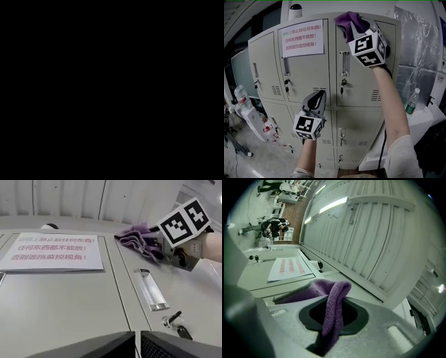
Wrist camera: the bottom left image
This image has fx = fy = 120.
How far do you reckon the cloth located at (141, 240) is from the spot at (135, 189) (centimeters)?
122.2 cm

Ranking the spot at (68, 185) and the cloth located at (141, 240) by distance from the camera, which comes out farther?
The spot at (68, 185)

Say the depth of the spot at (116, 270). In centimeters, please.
25.5 cm

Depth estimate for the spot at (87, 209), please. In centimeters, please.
131.4 cm

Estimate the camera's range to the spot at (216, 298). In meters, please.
0.230 m

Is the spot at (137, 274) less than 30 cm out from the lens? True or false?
True

